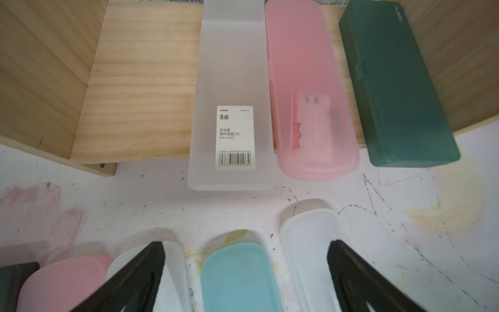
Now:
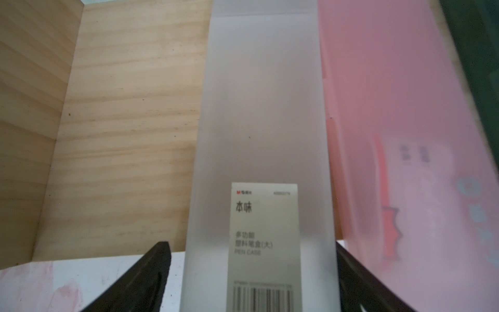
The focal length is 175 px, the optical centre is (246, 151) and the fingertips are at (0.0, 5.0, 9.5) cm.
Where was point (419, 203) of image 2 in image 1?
[311, 121]
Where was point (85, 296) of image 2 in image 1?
[89, 216]
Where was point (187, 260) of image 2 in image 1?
[192, 143]
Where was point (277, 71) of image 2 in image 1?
[242, 52]
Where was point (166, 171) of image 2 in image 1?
[169, 108]
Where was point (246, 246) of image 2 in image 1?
[225, 135]
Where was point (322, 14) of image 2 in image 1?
[270, 25]
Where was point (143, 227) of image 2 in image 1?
[152, 140]
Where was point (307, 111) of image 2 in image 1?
[258, 73]
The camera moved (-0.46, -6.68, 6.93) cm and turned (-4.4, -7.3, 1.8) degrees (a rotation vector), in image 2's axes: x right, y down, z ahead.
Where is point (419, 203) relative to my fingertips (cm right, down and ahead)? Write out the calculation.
Same point in image 1: (311, 121)
Lens distortion: small
Without the rotation = (311, 121) rotated by (4.4, 7.3, -1.8) degrees = (338, 102)
Shift in y = 102 - 203 = -101 px
Pixels from centre = 102 - 151 = -49 px
Depth = (focal length · move down - pixels from centre · move ahead) / shift = (175 · (-6.68) - (-49) · 6.93) / (-101) = (-1169 - (-339.57)) / (-101) = -829.43 / (-101) = 8.2 cm
Right of the camera ≈ 8.2 cm
Down from the camera ≈ 2.3 cm
Offset = (right, down, depth) - fingertips = (8.2, 2.3, 8.2) - (0.0, 5.0, 9.5) = (8.2, -2.7, -1.3) cm
Would the fingertips close on that exact spot? no
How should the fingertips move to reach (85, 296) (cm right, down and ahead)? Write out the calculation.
Same point in image 1: (89, 216)
Lens distortion: small
Without the rotation = (89, 216) rotated by (4.4, 7.3, -1.8) degrees = (130, 200)
Shift in y = 200 - 296 = -96 px
Pixels from centre = 200 - 151 = 49 px
Depth = (focal length · move down - pixels from centre · move ahead) / shift = (175 · (-6.68) - 49 · 6.93) / (-96) = (-1169 - 339.57) / (-96) = -1508.57 / (-96) = 15.7 cm
Right of the camera ≈ -14.5 cm
Down from the camera ≈ 12.2 cm
Offset = (right, down, depth) - fingertips = (-14.5, 12.2, 15.7) - (0.0, 5.0, 9.5) = (-14.5, 7.2, 6.2) cm
Would the fingertips close on that exact spot? no
